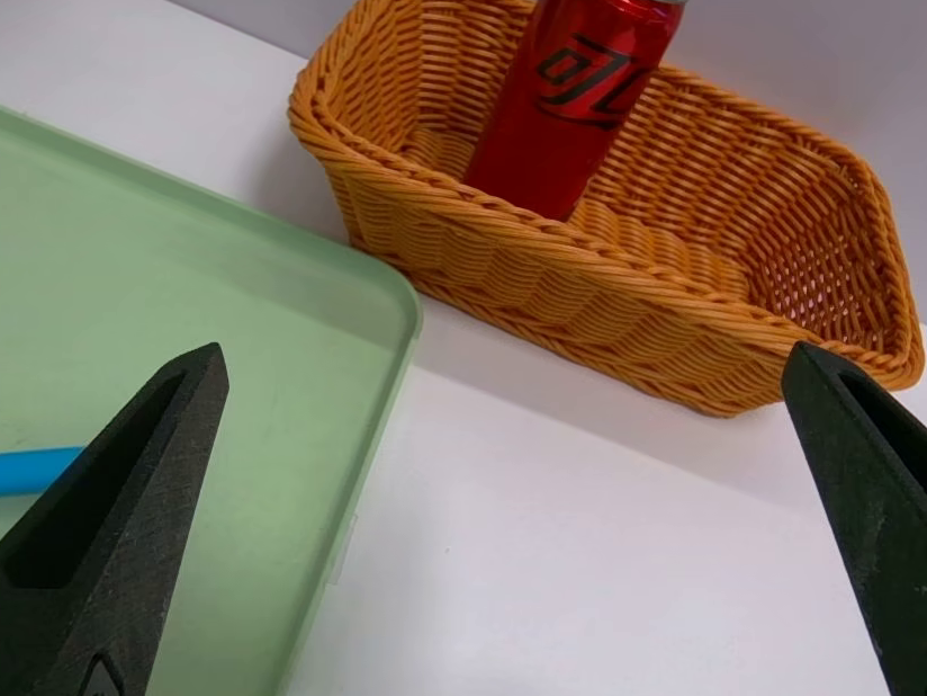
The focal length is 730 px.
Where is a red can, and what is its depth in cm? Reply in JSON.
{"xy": [600, 30], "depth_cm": 27.6}
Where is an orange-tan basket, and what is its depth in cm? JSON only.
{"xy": [720, 256], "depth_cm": 44.7}
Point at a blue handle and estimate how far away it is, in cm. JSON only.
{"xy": [10, 473], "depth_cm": 24.0}
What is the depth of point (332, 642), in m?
0.258
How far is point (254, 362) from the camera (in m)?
0.315
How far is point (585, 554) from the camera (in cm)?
30.9
